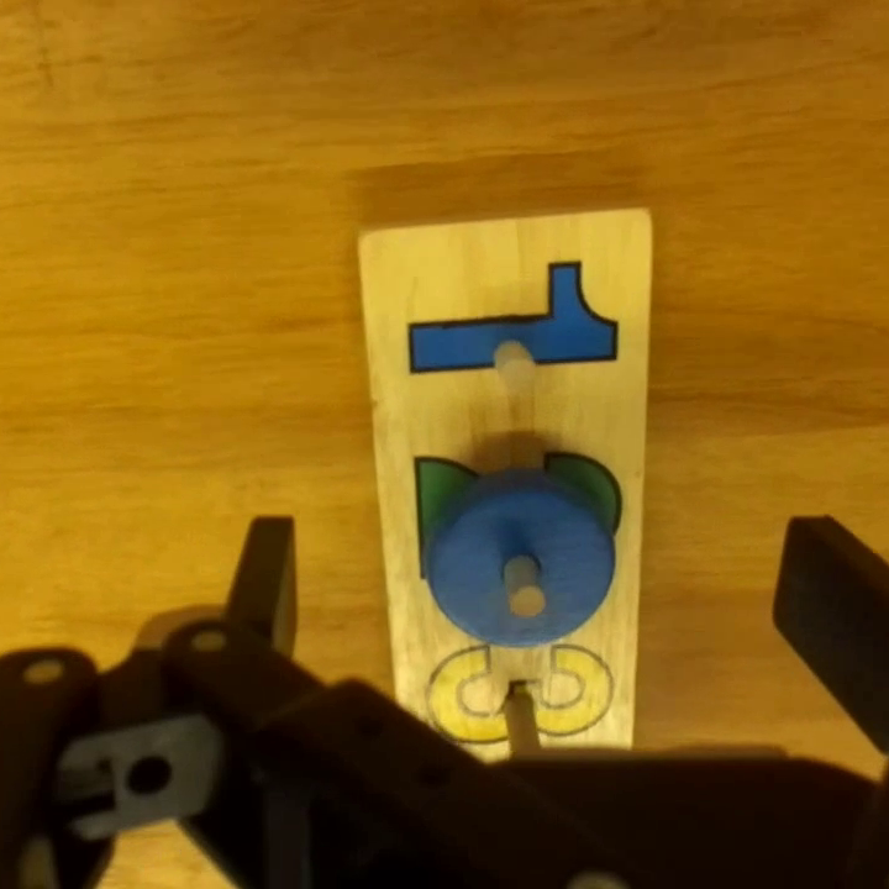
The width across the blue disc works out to 4 cm.
